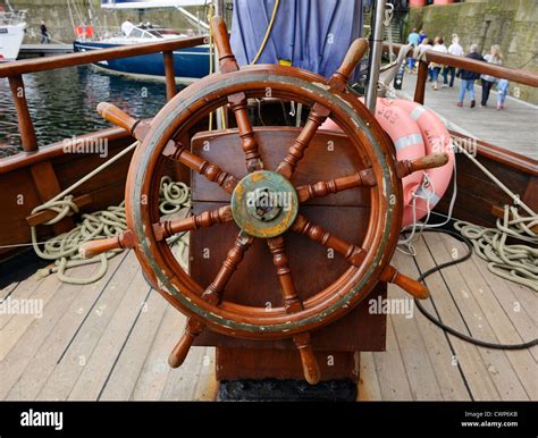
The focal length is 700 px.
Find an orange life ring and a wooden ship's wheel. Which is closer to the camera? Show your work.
Orange life ring: at (412, 145), depth ≈ 308.2 cm
Wooden ship's wheel: at (257, 201), depth ≈ 211.1 cm
Comparison: 211.1 < 308.2
Closer to the camera: wooden ship's wheel
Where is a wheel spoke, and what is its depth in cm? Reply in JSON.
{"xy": [368, 177], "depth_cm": 214.1}
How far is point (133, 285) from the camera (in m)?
3.117
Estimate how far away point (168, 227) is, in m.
2.178
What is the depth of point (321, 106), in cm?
210.7
